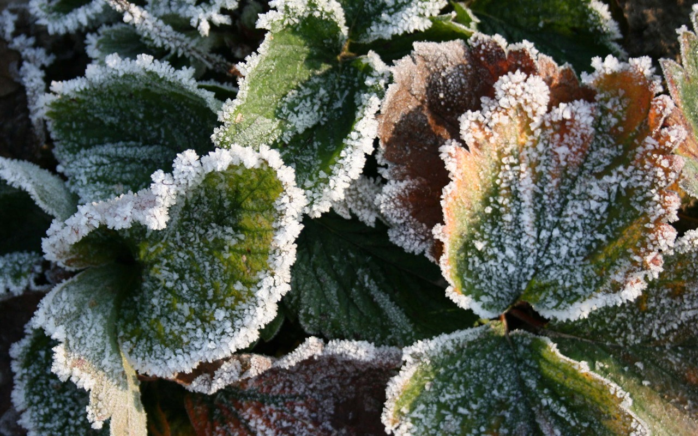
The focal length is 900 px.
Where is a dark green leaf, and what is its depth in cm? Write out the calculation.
Pixel: (366, 286)
Opposite edges: (298, 258), (471, 325)
Size in the image = sqrt((471 - 298)**2 + (325 - 258)**2) = 186 px
True size ~ 4.0 cm
Depth = focal length * true size / size in the image = 900 * 4.0 / 186 = 19.4 cm
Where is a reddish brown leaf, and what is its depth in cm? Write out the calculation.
Pixel: (439, 122)
Opposite edges: (383, 211), (501, 39)
Size in the image = sqrt((501 - 383)**2 + (211 - 39)**2) = 209 px
True size ~ 4.1 cm
Depth = focal length * true size / size in the image = 900 * 4.1 / 209 = 17.7 cm
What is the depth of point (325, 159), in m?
0.17
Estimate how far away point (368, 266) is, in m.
0.20
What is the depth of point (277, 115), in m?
0.17
